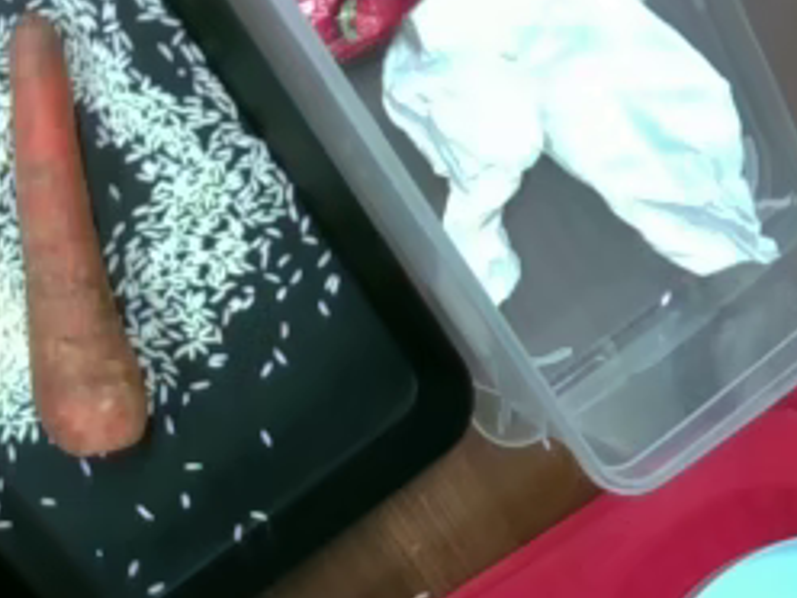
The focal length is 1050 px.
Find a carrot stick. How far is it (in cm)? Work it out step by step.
Pixel: (88, 397)
Opposite edges: (9, 66), (105, 452)
Size in pixels = sqrt((105 - 9)**2 + (452 - 66)**2) = 398 px
Real size ~ 13.0 cm
Depth = focal length * real size / size in pixels = 1050 * 13.0 / 398 = 34.3 cm
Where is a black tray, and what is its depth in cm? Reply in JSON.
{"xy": [367, 413], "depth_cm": 41.5}
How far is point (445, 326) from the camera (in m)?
0.41
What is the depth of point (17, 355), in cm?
36.5
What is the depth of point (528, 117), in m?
0.38
